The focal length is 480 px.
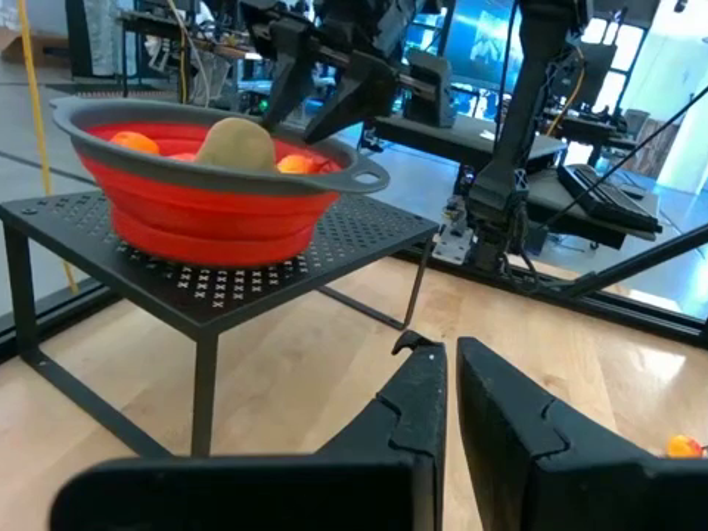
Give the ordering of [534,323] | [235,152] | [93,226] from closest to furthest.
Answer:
[235,152], [93,226], [534,323]

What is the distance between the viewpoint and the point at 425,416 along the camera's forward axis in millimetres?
68

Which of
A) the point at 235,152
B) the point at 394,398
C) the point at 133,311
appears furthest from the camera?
the point at 133,311

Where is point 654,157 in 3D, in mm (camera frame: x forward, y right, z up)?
(4389, 2940, 1067)

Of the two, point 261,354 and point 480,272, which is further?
point 480,272

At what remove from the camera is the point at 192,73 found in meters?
4.458

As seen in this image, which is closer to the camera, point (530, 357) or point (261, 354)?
point (261, 354)

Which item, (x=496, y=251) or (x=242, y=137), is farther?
(x=496, y=251)

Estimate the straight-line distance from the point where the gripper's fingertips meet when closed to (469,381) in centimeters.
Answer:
2.1

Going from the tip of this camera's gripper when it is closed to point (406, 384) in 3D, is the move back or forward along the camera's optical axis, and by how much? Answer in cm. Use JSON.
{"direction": "back", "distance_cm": 2.8}

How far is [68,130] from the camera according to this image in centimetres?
27.5

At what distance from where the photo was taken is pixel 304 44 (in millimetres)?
370

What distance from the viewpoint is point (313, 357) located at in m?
0.492

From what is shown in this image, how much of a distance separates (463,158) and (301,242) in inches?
34.30

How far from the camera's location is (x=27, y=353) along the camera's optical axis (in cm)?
42.2

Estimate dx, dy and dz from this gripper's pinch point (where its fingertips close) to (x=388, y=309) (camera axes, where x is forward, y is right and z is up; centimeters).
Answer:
(49.9, 2.4, -3.5)

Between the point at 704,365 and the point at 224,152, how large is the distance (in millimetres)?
676

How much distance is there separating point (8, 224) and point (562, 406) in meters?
0.416

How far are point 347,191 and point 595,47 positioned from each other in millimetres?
3715

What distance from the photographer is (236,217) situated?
0.290m

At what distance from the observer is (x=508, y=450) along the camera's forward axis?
0.216 feet

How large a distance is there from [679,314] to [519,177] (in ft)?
1.125

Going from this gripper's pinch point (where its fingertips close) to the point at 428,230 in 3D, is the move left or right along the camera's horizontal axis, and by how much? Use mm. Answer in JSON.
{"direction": "right", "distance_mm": 58}

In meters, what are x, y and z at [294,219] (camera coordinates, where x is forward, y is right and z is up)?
(0.311, -0.037, 0.030)

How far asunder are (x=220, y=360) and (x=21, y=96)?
5.487 m

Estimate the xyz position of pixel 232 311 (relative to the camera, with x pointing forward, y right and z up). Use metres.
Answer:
(0.289, -0.071, -0.027)

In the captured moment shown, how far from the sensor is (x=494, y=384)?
78 millimetres
